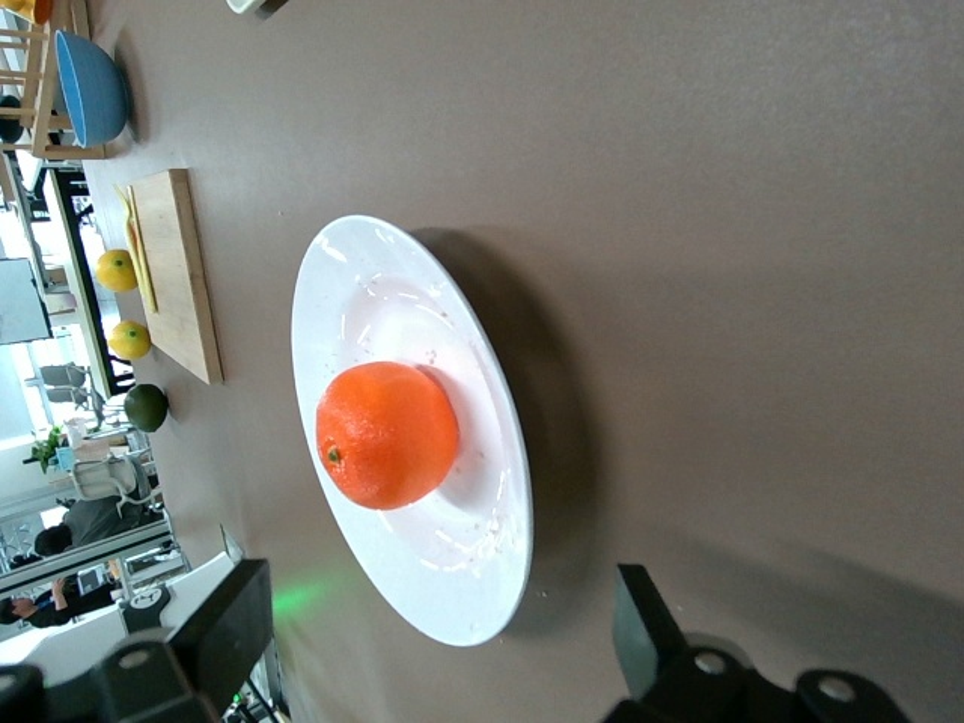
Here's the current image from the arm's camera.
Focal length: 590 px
(1) Considering only the vertical axis of the image, is the plate at pixel [446, 558] down or up from the orange at pixel [386, 425]?
Solution: down
(2) Looking at the cutting board at pixel [183, 323], would the orange at pixel [386, 425] have to come closer to the camera or go farther from it to end up there?
Solution: farther
(3) Does the orange at pixel [386, 425] have a width smaller than 6 inches?
Solution: Yes
(4) relative to the cutting board at pixel [183, 323], is the plate at pixel [446, 558] left or right in the picture?
Solution: right
(5) The cutting board at pixel [183, 323] is staying where it is; to get the plate at pixel [446, 558] there, must it go farther from the camera or closer to it?
Solution: farther
